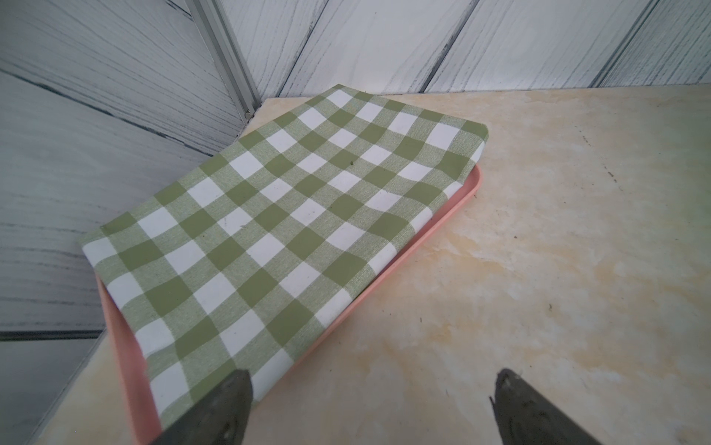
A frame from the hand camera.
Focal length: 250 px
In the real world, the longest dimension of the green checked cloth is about 31.9 centimeters.
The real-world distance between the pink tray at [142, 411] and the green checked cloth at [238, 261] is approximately 9.3 centimeters.
